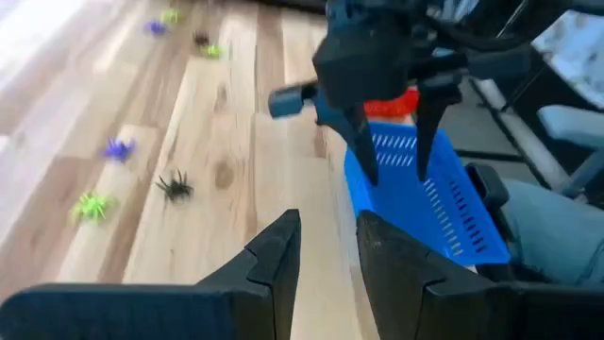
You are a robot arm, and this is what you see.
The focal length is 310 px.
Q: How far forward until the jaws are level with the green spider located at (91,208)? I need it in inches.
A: 5.3 in in the pointing direction.
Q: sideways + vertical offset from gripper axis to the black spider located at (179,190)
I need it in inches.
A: To center the black spider located at (179,190) on the tool axis, the gripper moves 5.0 in left and 2.3 in down.
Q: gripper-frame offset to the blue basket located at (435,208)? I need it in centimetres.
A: The fingertips will meet the blue basket located at (435,208) after a gripper-frame move of 13.0 cm right, 9.2 cm down and 19.8 cm forward.
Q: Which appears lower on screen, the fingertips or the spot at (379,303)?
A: The spot at (379,303) is lower in the picture.
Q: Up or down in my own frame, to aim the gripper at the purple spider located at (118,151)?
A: To aim directly at the purple spider located at (118,151), the end effector must shift, in its own frame, down.
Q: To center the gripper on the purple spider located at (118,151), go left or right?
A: It's left for the purple spider located at (118,151).
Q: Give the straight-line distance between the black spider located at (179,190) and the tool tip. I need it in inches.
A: Around 8.6 in, I'd say.
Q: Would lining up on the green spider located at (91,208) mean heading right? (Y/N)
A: N
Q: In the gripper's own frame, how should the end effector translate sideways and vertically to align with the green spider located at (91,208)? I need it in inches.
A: To center the green spider located at (91,208) on the tool axis, the gripper moves 7.5 in left and 2.4 in down.
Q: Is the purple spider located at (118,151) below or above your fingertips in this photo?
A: In the photo, the purple spider located at (118,151) is above the fingertips.
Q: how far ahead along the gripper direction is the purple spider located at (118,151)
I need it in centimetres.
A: 19.0 cm in the pointing direction.
